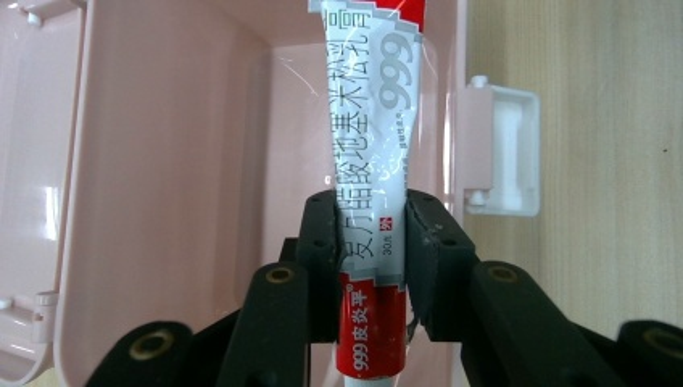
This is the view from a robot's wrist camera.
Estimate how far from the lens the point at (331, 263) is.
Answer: 0.075 metres
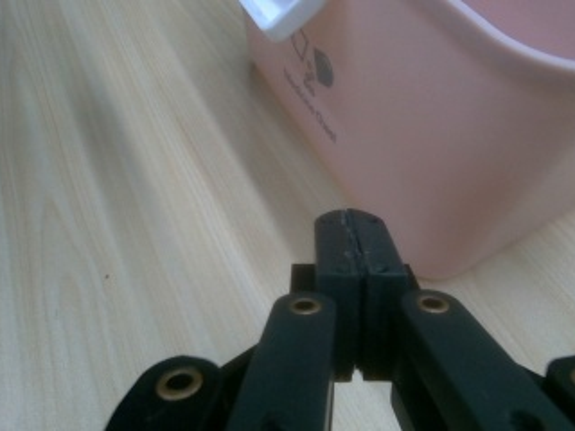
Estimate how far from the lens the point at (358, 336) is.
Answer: 0.078 metres
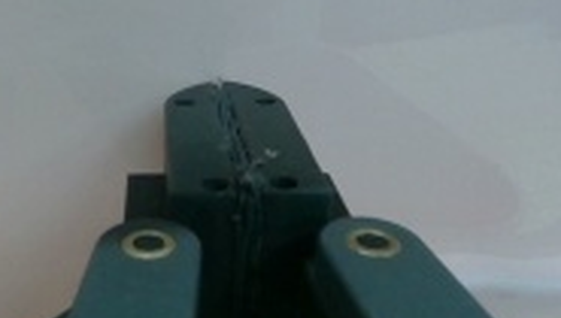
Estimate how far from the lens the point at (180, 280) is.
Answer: 0.066 metres
